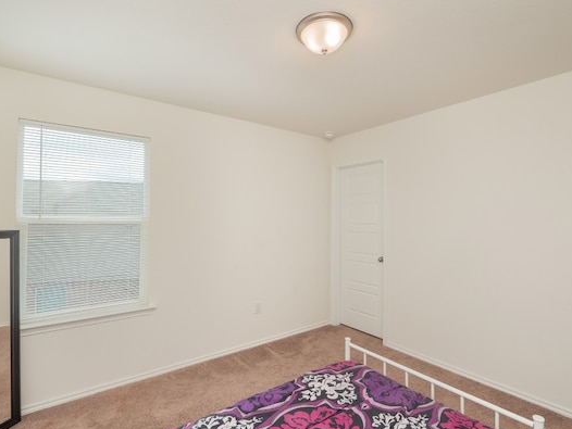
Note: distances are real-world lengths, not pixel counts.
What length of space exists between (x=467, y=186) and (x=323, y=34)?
1924mm

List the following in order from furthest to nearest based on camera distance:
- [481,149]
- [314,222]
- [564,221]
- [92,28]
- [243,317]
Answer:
[314,222], [243,317], [481,149], [564,221], [92,28]

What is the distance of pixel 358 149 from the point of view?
3806 millimetres

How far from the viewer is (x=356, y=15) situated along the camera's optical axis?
1.67 m

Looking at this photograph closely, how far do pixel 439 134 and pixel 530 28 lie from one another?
1.26m

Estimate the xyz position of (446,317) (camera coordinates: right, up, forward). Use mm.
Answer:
(1535, -992, 2877)

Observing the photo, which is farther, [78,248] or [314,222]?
[314,222]

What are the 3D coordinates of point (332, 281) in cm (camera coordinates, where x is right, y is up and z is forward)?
(63, -92, 413)

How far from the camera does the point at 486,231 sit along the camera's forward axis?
2628 mm

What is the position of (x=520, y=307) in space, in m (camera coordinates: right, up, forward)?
(1.88, -0.75, 2.40)

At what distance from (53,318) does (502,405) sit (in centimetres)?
349

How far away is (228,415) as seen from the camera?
53.3 inches

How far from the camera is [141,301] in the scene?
9.11 ft

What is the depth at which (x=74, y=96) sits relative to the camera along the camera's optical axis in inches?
99.0

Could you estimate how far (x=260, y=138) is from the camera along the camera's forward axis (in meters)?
3.55

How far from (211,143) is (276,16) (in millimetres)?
1687

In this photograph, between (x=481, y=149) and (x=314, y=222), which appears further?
(x=314, y=222)

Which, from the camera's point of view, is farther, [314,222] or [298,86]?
[314,222]

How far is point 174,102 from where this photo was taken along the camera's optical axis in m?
2.90

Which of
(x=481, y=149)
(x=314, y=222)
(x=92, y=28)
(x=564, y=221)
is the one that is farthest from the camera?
(x=314, y=222)

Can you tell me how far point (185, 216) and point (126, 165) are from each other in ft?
2.19

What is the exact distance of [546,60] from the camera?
2.07 m

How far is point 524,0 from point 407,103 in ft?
4.40
